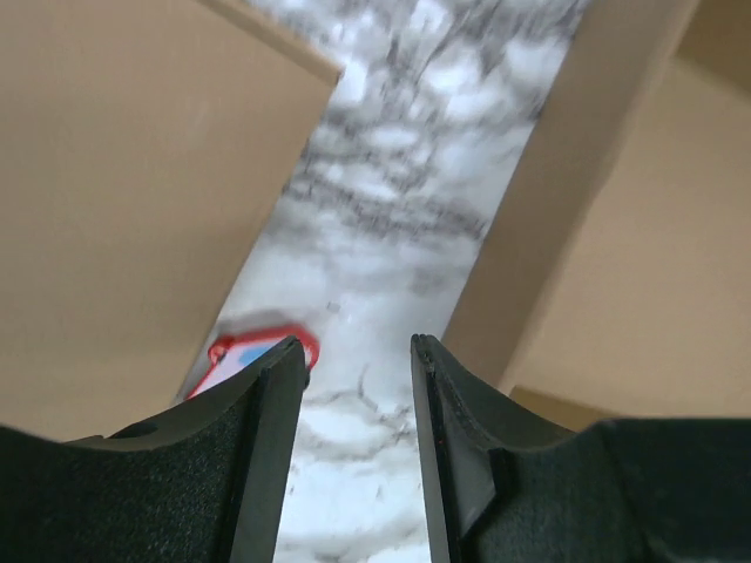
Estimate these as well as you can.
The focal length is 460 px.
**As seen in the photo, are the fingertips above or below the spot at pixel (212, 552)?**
above

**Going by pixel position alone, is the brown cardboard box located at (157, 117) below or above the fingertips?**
above

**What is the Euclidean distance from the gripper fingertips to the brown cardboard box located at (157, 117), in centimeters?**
10.2 cm

